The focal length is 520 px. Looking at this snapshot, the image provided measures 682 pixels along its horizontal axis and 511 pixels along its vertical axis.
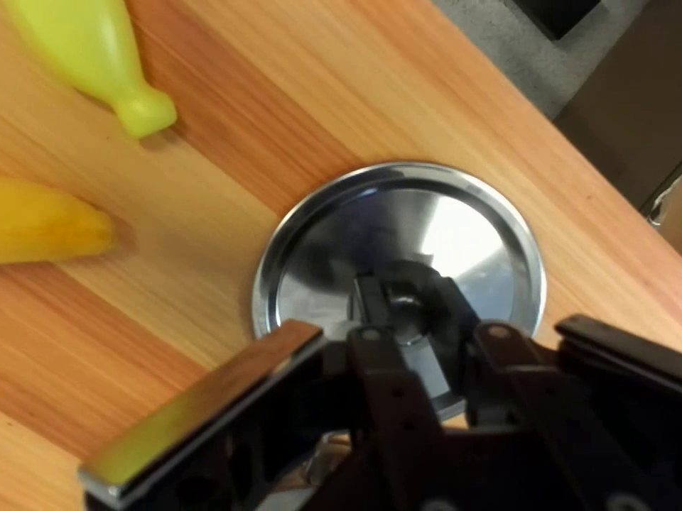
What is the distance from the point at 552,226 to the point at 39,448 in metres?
0.20

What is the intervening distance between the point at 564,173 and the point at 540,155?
0.034 feet

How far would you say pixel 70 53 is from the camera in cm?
13.0

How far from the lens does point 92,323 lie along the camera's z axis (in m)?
0.18

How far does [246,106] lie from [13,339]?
0.377 feet

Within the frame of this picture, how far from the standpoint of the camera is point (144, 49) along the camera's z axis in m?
0.15

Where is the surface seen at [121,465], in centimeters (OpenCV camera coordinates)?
(-3.4, 3.3, 8.0)

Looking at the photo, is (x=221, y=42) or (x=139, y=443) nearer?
(x=139, y=443)

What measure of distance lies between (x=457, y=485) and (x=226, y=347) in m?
0.13

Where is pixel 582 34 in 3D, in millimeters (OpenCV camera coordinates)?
(328, -301, 722)

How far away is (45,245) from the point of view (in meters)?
0.14

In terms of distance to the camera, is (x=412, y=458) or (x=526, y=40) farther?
(x=526, y=40)

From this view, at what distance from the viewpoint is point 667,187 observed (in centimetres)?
39.7

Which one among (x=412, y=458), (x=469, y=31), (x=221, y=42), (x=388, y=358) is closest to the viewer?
(x=412, y=458)

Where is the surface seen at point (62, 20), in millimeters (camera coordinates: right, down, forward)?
(-69, -58, 127)

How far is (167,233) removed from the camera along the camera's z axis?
0.17 metres

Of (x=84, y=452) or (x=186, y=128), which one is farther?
(x=84, y=452)

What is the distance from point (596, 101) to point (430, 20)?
603 mm

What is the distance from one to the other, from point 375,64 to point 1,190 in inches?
4.49

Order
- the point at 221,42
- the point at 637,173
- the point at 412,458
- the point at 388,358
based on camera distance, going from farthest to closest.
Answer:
the point at 637,173 → the point at 221,42 → the point at 388,358 → the point at 412,458

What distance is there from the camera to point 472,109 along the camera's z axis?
0.17 metres

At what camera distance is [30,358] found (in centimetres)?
18.0

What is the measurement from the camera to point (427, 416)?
8.9 centimetres
